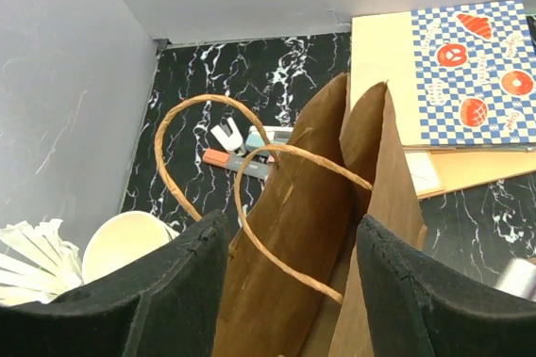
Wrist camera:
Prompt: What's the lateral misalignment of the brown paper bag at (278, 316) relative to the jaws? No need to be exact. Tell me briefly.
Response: Should be 15mm to the left.

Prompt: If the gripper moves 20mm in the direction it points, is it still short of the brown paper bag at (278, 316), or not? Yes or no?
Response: Yes.

